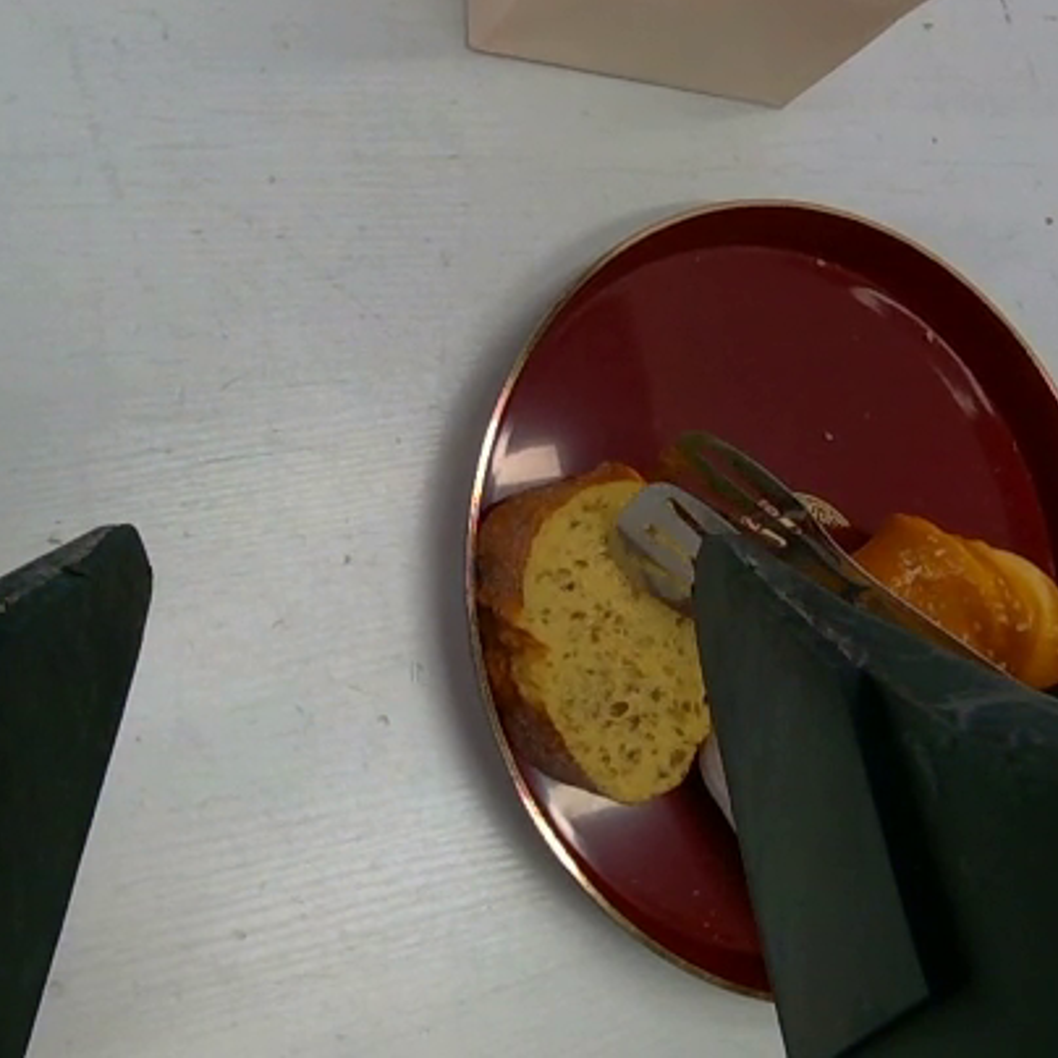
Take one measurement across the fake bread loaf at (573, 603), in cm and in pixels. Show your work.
Physical size ≈ 11.0 cm
Edges: (535, 492), (640, 799)
Size in the image = sqrt((640 - 535)^2 + (799 - 492)^2) = 324 px
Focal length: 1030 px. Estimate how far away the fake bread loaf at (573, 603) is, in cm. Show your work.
Distance from the camera = focal length * physical size / size in the image = 1030 * 11.0 / 324 = 35.0 cm
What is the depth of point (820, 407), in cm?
43.0
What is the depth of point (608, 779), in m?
0.34
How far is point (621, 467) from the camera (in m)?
0.38
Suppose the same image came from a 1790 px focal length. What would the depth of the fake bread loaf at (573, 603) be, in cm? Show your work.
Distance from the camera = focal length * physical size / size in the image = 1790 * 11.0 / 324 = 60.8 cm
